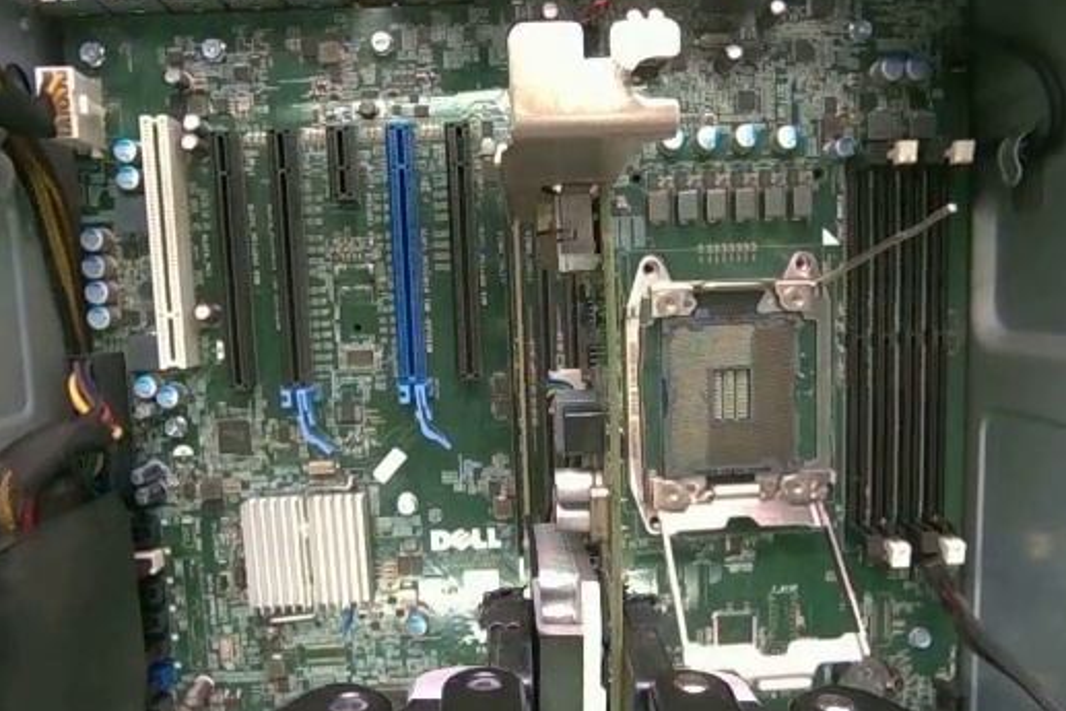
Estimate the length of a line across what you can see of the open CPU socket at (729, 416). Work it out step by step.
Actual span ≈ 9.0 cm
Edge pixels: (726, 281), (733, 528)
Span in the image = √((733 - 726)² + (528 - 281)²) = 247 px
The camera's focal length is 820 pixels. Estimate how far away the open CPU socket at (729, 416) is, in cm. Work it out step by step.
Distance from the camera = focal length · actual span / span in the image = 820 · 9.0 / 247 = 29.9 cm
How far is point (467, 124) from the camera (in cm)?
28.3
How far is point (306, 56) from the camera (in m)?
0.28
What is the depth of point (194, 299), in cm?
28.6
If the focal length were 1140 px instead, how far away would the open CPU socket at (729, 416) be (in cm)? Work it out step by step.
Distance from the camera = focal length · actual span / span in the image = 1140 · 9.0 / 247 = 41.5 cm
